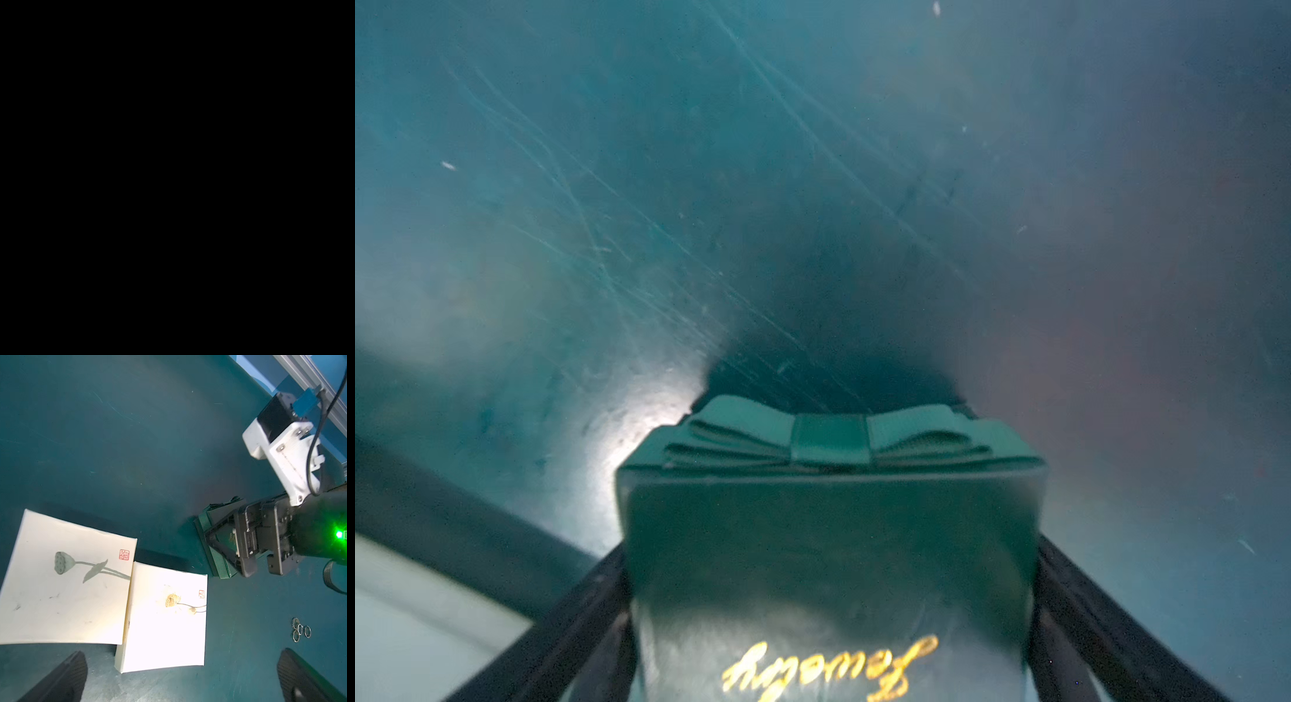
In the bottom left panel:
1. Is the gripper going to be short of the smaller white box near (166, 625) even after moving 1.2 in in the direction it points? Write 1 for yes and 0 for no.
1
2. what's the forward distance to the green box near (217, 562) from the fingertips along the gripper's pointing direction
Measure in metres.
0.149 m.
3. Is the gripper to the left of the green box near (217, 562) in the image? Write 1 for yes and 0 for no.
1
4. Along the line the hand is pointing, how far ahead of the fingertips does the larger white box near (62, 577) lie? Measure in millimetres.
55 mm.
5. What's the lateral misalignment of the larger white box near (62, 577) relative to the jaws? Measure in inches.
3.6 in left.
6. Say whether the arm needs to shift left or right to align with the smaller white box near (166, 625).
Left.
